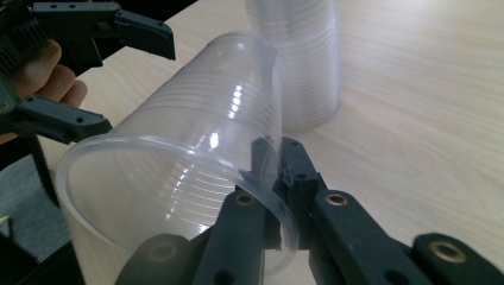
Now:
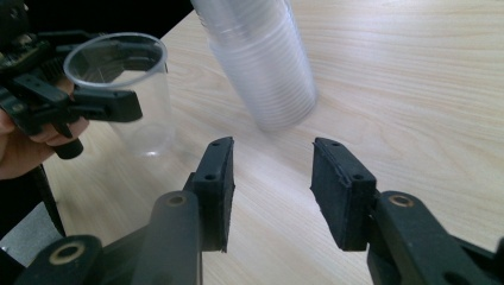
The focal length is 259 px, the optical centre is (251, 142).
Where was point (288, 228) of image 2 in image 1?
hidden
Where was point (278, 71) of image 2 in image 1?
[312, 74]
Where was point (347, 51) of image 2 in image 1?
[372, 63]
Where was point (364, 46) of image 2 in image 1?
[389, 61]
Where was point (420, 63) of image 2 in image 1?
[443, 87]
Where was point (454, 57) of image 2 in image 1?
[477, 87]
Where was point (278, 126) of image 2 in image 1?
[298, 127]
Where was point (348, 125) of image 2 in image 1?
[368, 136]
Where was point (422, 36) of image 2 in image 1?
[447, 61]
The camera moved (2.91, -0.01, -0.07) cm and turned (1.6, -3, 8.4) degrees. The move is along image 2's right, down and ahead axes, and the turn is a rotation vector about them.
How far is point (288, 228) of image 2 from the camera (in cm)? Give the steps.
Match in image 1: hidden, so can't triangulate
Depth ≈ 18.5 cm
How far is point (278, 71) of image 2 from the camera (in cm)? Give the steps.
Match in image 1: (312, 74)
Lens distortion: small
Corrected for the turn = (312, 74) rotated by (-1.6, 3, -8.4) degrees = (316, 72)
Shift in x = 316 - 278 = 38 px
Pixels from centre = 316 - 251 = 65 px
Depth = (focal length × move right - pixels from centre × move ahead) / shift = (259 × 2.91 - 65 × (-0.07)) / 38 = (753.69 - (-4.55)) / 38 = 758.24 / 38 = 20.0 cm
